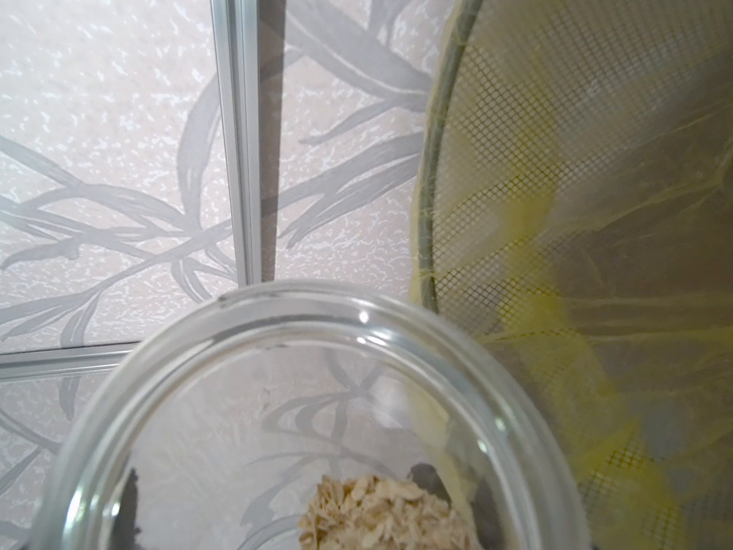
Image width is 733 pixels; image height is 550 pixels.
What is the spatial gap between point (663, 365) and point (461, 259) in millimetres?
111

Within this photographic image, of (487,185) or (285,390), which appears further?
(487,185)

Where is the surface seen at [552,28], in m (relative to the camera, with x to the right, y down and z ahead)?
(0.076, -0.097, 0.174)

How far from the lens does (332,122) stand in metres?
0.363

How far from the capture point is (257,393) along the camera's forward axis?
9.3 cm

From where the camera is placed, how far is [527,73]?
7.49 inches

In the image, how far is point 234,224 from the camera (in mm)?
380

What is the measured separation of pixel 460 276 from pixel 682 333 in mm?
118

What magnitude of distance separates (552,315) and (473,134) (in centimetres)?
10.3

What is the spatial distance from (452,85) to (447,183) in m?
0.046

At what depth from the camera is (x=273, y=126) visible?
34.8cm

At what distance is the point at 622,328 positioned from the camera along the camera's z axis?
0.237 m

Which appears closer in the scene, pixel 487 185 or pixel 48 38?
pixel 487 185

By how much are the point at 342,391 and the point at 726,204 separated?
26.8 cm

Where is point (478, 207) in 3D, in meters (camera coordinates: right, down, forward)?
(0.058, -0.035, 0.222)

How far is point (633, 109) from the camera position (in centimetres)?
21.6

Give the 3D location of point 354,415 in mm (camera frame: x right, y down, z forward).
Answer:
(-4, 33, 102)

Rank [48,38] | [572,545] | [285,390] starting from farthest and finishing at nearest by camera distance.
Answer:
1. [48,38]
2. [285,390]
3. [572,545]

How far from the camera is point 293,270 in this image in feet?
1.748

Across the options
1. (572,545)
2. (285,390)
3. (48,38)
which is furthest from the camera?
(48,38)

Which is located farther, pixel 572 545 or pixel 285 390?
pixel 285 390

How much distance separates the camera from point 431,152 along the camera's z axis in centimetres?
21.0

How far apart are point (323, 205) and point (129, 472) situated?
38.6cm
